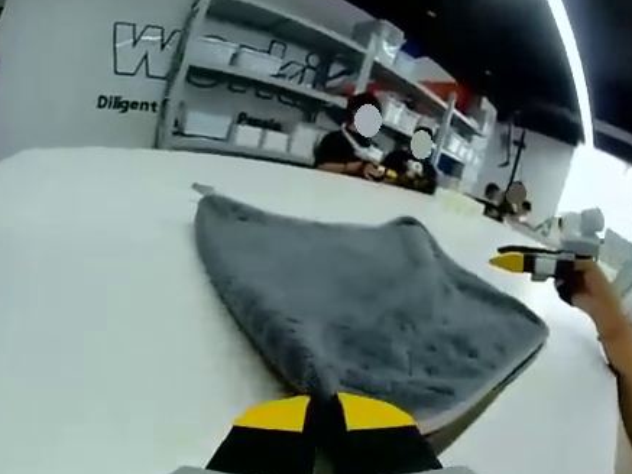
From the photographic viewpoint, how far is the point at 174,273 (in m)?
0.23

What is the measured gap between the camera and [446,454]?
12.5 centimetres

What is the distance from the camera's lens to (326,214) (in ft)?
1.83

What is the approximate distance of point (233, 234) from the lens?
0.980ft

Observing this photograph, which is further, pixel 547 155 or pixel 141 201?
pixel 547 155

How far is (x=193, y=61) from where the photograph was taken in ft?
5.74

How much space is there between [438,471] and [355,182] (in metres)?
1.23

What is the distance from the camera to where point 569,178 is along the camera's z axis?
4208 millimetres

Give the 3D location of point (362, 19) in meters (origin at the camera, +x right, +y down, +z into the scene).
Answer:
(0.519, -2.559, 2.910)

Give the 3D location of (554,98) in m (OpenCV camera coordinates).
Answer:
(3.621, -2.231, 3.307)

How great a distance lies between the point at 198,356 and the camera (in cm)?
15.8

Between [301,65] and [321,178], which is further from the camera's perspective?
[301,65]

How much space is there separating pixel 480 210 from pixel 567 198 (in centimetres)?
484.3

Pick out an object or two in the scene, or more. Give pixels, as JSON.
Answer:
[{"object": "white table", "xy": [41, 320]}, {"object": "grey towel", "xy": [359, 305]}]

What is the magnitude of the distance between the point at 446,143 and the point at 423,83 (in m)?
1.09

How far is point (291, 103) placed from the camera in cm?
286.6

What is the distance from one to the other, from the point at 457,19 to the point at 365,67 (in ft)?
5.03

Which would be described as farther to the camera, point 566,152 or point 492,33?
point 566,152
